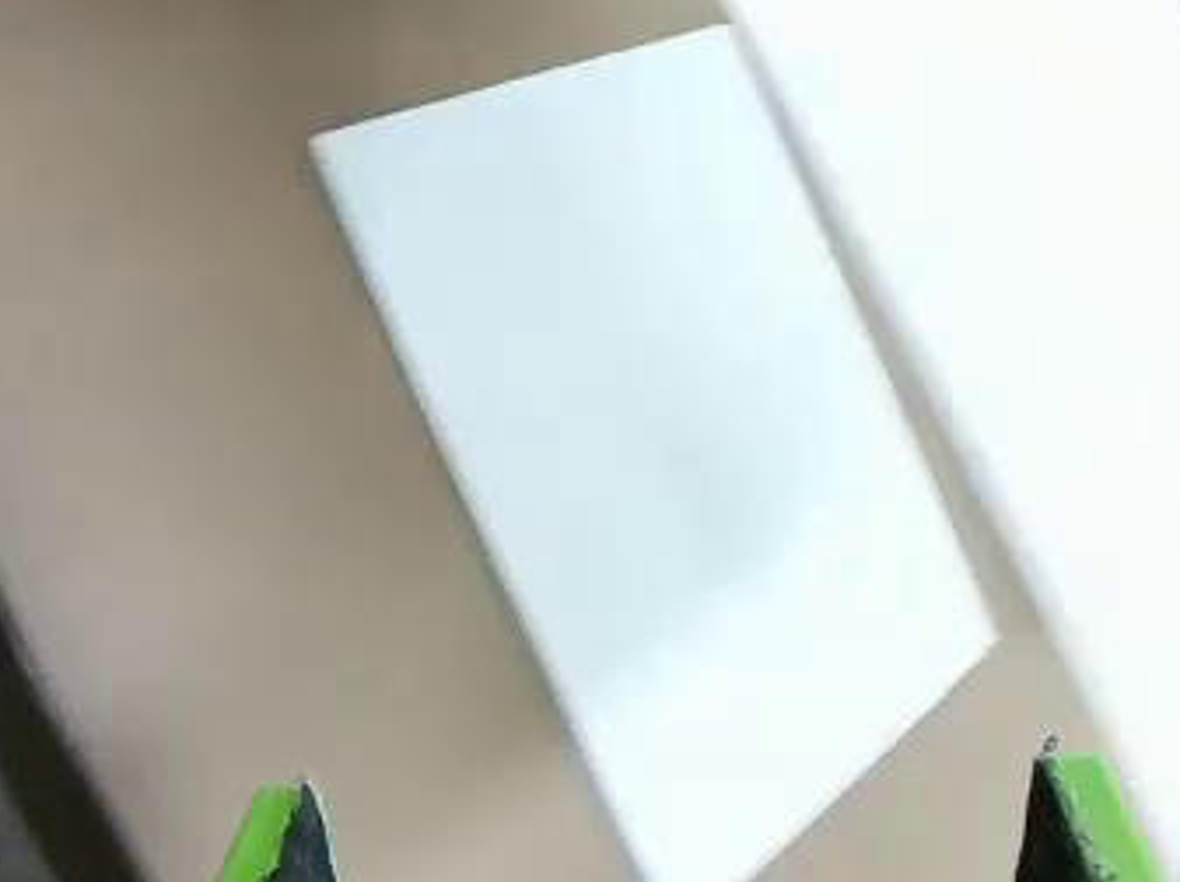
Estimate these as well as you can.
At its longest, the white sheet @ (x=642, y=372) measures roughly 11.8 inches.
